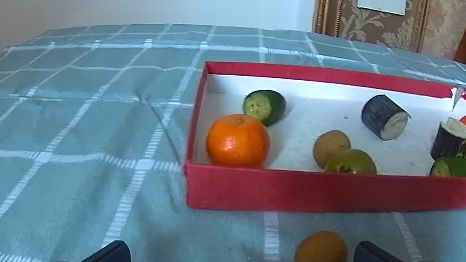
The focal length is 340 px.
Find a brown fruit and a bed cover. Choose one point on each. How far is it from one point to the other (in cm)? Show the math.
Brown fruit: at (331, 143), depth ~ 23.2 cm
Bed cover: at (53, 153), depth ~ 24.2 cm
Difference in the image plane ~ 21.4 cm
Depth difference = 24.2 - 23.2 = 1.0 cm
Total distance = sqrt(difference in the image plane**2 + depth difference**2) = sqrt(21.4**2 + 1.0**2) = 21.4 cm
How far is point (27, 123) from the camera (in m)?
0.279
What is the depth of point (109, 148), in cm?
25.4
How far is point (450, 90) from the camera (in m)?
0.361
